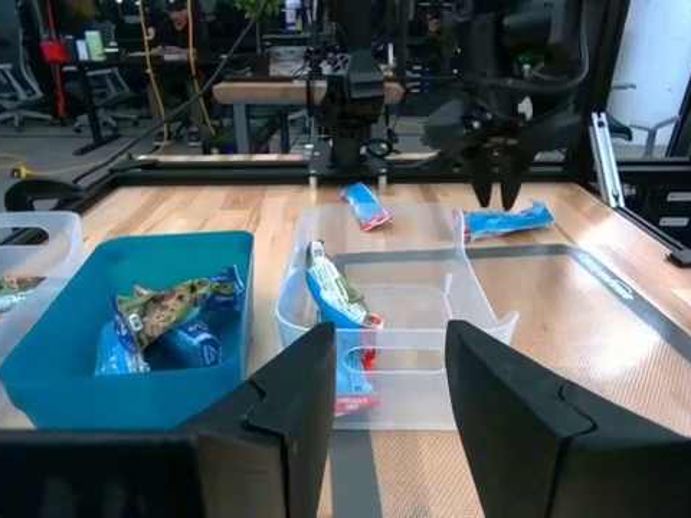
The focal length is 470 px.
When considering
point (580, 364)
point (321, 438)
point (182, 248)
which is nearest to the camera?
point (321, 438)

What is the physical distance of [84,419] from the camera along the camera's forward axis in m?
0.250

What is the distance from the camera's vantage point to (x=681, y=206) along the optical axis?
743 millimetres

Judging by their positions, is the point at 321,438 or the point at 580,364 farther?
the point at 580,364

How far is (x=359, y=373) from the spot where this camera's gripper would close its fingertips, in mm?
194

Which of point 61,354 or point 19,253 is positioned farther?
point 19,253

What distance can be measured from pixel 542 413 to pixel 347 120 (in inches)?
26.93

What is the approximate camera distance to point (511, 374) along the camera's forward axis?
0.248 ft

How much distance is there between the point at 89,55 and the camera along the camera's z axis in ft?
11.170

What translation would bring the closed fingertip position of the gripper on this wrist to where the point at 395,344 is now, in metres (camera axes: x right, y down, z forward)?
(0.017, 0.029, 0.156)

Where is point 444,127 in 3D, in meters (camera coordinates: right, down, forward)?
(0.099, -0.132, 0.468)

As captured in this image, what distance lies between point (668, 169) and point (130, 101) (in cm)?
426.2

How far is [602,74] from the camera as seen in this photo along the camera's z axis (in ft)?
2.223

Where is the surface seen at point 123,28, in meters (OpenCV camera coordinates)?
(-1.627, -1.691, 3.419)

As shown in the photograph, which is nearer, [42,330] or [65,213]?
[42,330]

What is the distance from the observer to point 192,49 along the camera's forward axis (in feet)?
10.470

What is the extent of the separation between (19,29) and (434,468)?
4826 mm

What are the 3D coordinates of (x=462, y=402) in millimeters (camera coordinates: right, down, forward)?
(23, 28, 91)

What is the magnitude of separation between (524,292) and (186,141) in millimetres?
2953

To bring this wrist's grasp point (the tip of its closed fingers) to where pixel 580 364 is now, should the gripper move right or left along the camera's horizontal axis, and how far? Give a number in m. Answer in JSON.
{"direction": "right", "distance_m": 0.164}

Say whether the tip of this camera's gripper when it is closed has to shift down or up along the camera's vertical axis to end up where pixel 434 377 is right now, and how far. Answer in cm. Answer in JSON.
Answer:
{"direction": "down", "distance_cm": 5.2}

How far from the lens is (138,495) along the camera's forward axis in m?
0.035

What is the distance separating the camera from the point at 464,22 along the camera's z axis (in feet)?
1.561

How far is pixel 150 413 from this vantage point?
252 millimetres

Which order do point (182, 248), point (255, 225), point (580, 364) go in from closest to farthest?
point (580, 364), point (182, 248), point (255, 225)

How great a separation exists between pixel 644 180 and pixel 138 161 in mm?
831

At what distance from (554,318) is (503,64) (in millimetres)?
254
